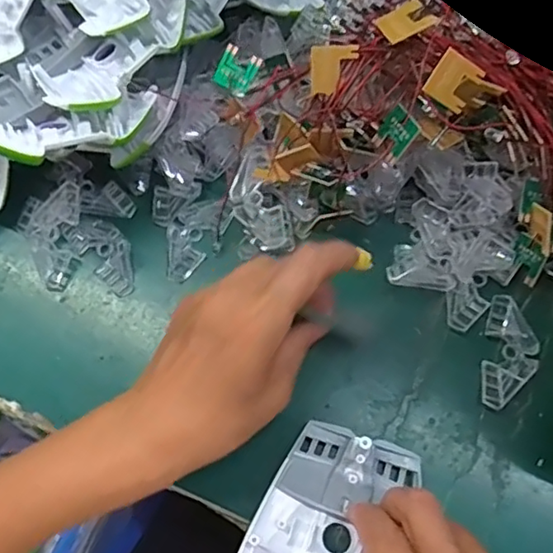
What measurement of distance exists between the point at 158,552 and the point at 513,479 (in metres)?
0.305

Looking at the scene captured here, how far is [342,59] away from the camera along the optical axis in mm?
317

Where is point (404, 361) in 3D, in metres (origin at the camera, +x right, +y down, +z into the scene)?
(0.078, 0.052, 0.355)

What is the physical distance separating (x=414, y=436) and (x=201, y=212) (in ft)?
0.642

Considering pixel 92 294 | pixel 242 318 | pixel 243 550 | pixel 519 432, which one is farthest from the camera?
pixel 92 294

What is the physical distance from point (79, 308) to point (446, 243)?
0.235 meters

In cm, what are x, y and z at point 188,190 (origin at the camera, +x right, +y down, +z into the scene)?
(-5.9, -5.7, 38.6)

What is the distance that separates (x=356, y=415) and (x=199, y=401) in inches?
4.52

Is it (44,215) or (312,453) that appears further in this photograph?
(44,215)

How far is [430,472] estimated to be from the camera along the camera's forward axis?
13.13 inches

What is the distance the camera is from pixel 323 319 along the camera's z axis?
0.339 meters

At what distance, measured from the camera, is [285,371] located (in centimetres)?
30.9

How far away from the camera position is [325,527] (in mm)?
318

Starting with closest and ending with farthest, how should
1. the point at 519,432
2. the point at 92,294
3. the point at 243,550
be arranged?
the point at 243,550 < the point at 519,432 < the point at 92,294

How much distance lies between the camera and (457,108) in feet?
1.016

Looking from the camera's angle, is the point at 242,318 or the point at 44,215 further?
the point at 44,215

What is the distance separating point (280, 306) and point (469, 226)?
151 mm

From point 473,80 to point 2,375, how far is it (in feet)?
1.066

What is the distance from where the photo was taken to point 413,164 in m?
0.363

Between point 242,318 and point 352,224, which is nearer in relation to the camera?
point 242,318

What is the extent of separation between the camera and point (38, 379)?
357 millimetres

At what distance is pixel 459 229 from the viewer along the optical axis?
0.356 m

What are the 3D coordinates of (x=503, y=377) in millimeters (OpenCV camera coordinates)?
(134, 60, 342)
